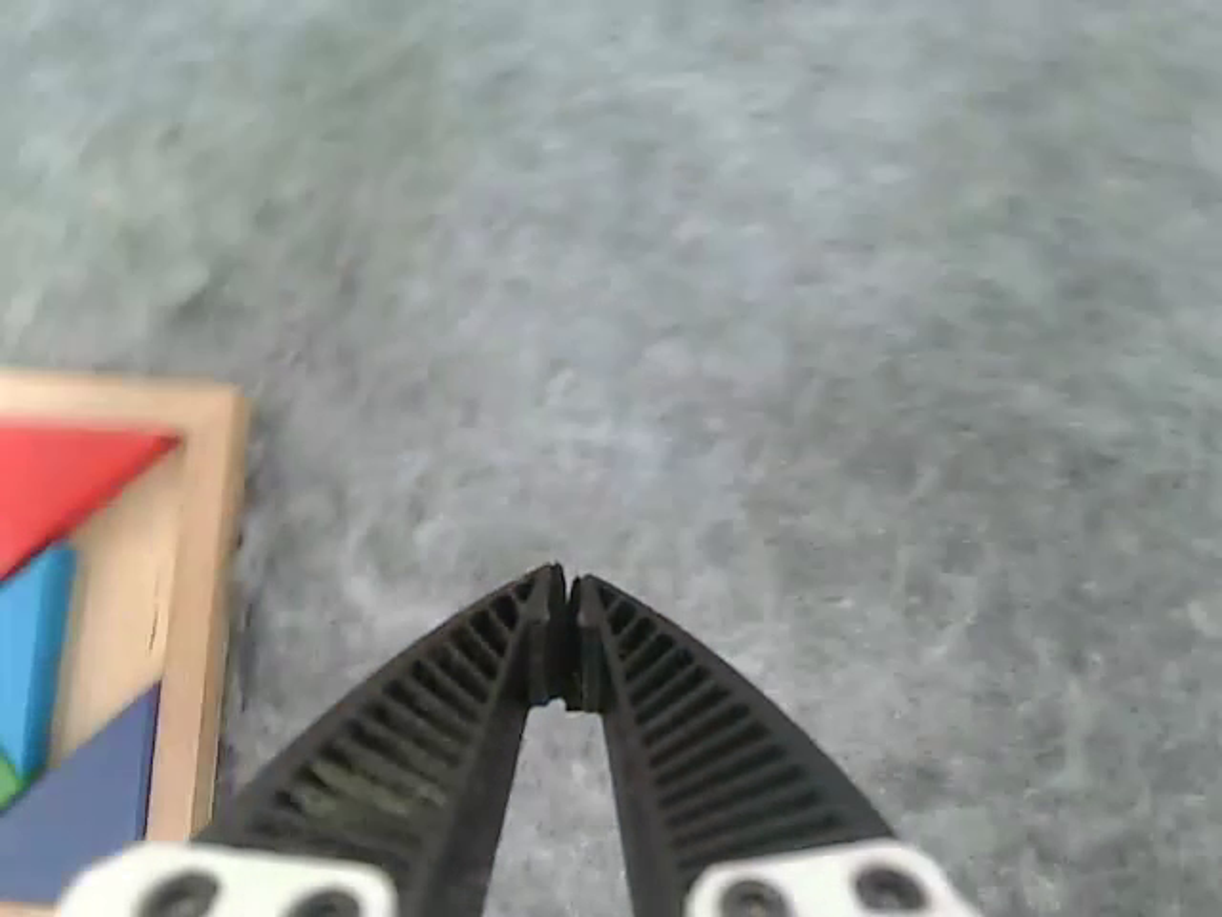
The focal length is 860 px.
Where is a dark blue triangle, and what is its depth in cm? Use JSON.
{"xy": [83, 812], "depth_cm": 18.5}
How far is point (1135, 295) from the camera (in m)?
0.201
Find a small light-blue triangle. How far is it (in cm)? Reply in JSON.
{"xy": [35, 597], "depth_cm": 18.9}
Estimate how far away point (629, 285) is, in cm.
20.3
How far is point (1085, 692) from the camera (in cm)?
19.2
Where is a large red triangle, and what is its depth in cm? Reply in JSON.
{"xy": [62, 472], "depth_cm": 18.9}
